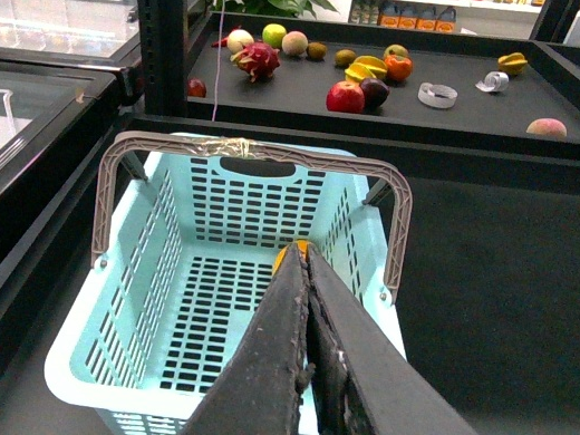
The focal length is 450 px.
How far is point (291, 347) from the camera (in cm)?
6.9
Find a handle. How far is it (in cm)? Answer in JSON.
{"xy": [128, 142], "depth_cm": 40.8}
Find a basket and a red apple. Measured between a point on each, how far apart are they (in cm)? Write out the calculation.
Basket: at (193, 237), depth ≈ 70.7 cm
Red apple: at (345, 97), depth ≈ 112.6 cm
Difference in the image plane ≈ 43.8 cm
Depth difference = 112.6 − 70.7 = 41.9 cm
Distance = √(difference in the image plane² + depth difference²) = √(43.8² + 41.9²) = 60.6 cm
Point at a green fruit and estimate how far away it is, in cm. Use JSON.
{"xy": [345, 56], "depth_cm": 143.0}
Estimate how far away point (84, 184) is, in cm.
73.8
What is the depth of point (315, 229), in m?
0.679
